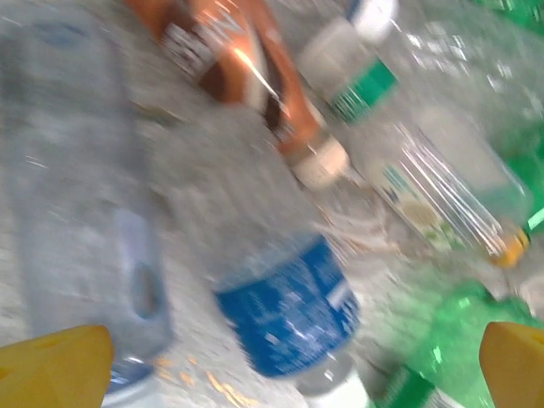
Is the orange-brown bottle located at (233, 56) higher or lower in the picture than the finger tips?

higher

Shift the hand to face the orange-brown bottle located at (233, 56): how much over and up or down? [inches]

1.2 inches to the left; 2.4 inches up

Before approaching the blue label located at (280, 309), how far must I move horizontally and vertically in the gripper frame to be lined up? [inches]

0.2 inches to the left; 1.4 inches down

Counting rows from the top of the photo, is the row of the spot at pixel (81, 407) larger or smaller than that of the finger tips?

larger

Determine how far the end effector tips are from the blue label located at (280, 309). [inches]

~2.6 inches

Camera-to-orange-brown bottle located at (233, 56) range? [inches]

~6.9 inches

